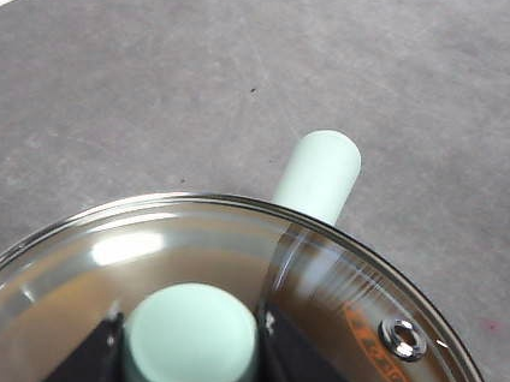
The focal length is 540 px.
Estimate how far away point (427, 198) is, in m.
0.386
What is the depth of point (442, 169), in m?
0.405
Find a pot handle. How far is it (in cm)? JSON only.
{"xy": [319, 172], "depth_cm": 24.2}
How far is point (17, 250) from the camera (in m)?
0.168
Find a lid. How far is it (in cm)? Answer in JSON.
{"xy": [39, 304], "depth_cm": 16.6}
